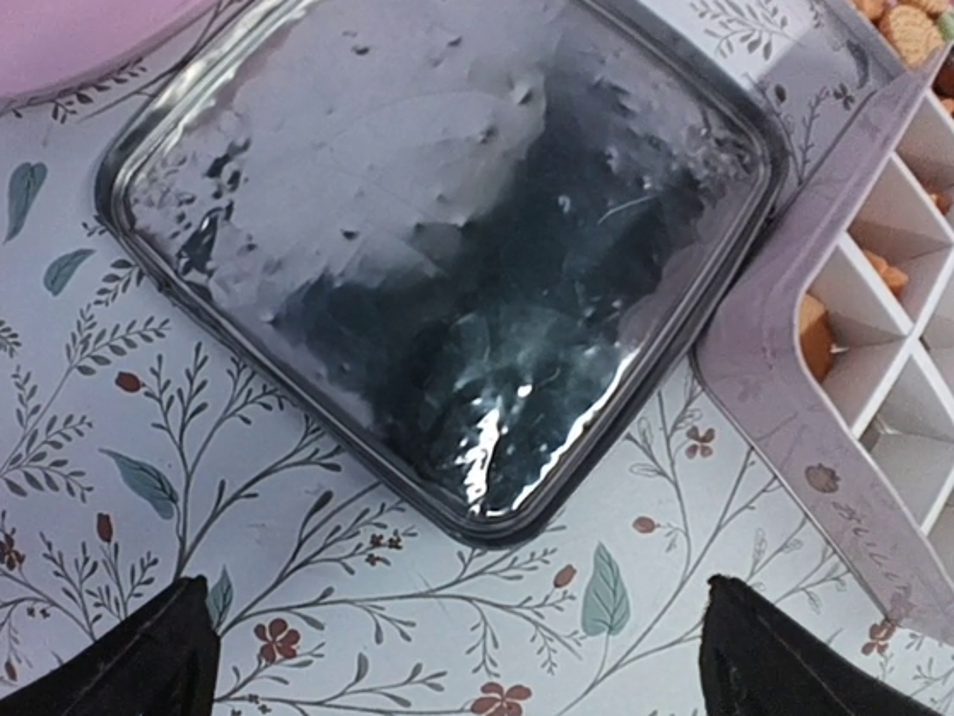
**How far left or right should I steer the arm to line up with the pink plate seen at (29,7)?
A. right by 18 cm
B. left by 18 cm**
B.

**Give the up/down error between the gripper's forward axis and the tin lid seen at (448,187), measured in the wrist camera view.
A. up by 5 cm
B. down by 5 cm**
A.

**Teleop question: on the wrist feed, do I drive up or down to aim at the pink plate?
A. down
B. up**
B.

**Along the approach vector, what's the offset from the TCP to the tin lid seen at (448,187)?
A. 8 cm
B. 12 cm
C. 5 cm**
B.

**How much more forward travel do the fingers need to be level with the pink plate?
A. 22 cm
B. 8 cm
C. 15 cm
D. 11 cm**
C.

